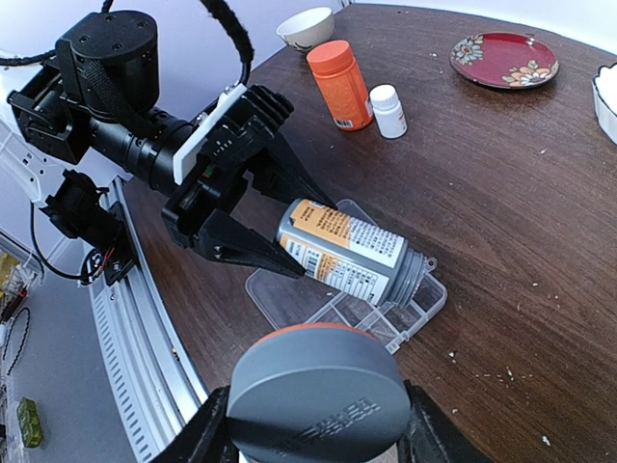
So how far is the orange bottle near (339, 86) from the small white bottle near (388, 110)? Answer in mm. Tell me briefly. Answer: Just about 62 millimetres.
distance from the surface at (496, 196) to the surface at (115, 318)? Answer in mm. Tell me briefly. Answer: Around 490 millimetres, point to point.
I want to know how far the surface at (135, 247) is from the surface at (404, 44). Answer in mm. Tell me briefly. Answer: Estimated: 552 millimetres.
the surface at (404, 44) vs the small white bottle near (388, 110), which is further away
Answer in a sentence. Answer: That's the surface at (404, 44).
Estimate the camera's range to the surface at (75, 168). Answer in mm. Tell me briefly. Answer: Somewhere near 572 millimetres.
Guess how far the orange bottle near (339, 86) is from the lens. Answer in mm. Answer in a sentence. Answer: It's 348 millimetres away.
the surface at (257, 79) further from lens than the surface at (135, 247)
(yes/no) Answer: Yes.
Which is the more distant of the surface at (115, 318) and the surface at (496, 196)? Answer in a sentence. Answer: The surface at (115, 318), it's more distant.
